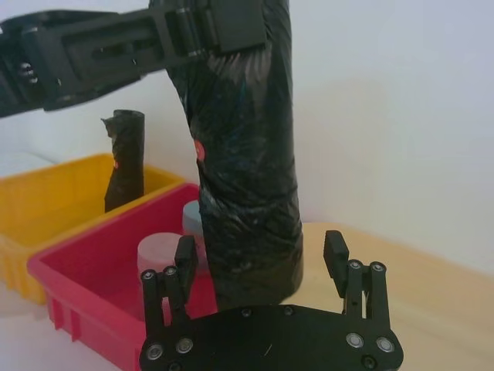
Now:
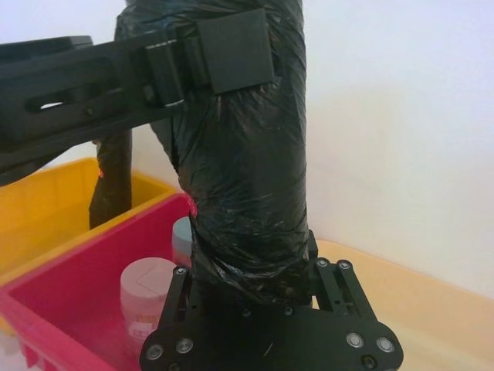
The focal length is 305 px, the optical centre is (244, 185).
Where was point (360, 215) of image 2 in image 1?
[355, 196]
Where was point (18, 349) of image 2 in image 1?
[46, 315]
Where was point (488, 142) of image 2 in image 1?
[466, 122]
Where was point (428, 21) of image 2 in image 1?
[406, 15]
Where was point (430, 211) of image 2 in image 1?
[419, 189]
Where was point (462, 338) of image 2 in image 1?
[453, 309]
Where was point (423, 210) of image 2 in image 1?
[412, 189]
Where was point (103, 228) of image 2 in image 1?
[118, 211]
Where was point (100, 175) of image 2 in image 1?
[115, 166]
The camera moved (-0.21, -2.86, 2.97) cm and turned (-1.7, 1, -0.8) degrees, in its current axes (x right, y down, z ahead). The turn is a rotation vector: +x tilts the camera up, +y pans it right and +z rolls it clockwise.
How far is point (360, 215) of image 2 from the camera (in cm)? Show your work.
Match in image 1: (355, 196)
Lens distortion: small
With the camera's turn undone = (355, 196) rotated by (1.7, -1, 0.8) degrees = (349, 188)
Shift in y = 188 − 215 = -27 px
Pixels from centre = 188 − 185 = 3 px
Depth = (focal length × move down − pixels from centre × move ahead) ÷ shift = (305 × (-2.86) − 3 × 2.97) ÷ (-27) = (-872.3 − 8.91) ÷ (-27) = -881.21 ÷ (-27) = 32.6 cm
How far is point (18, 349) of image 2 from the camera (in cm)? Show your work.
Match in image 1: (46, 315)
Lens distortion: small
With the camera's turn undone = (46, 315) rotated by (1.7, -1, 0.8) degrees = (39, 303)
Shift in y = 303 − 349 = -46 px
Pixels from centre = 303 − 185 = 118 px
Depth = (focal length × move down − pixels from centre × move ahead) ÷ shift = (305 × (-2.86) − 118 × 2.97) ÷ (-46) = (-872.3 − 350.46) ÷ (-46) = -1222.76 ÷ (-46) = 26.6 cm
